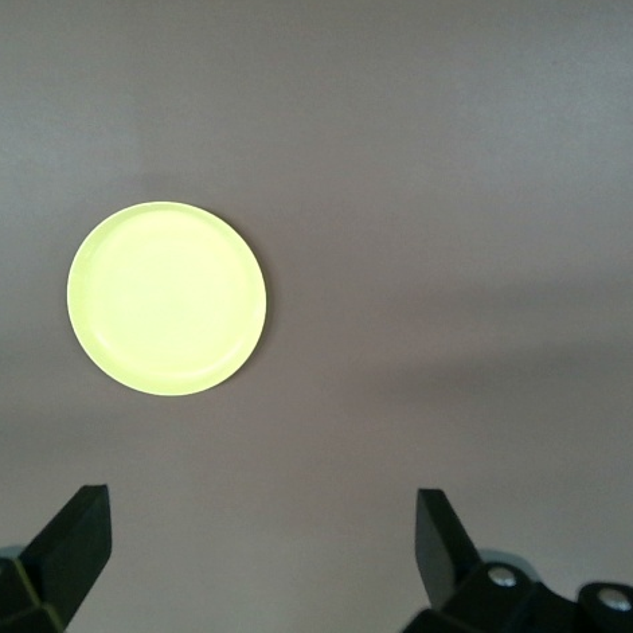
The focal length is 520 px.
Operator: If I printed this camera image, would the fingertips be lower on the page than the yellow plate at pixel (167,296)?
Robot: Yes.
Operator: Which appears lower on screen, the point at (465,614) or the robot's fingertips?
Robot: The point at (465,614) is lower in the photo.
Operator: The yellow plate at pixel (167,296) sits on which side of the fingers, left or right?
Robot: Looks like left.
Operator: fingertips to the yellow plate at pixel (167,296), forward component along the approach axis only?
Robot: About 0.344 m, forward only.
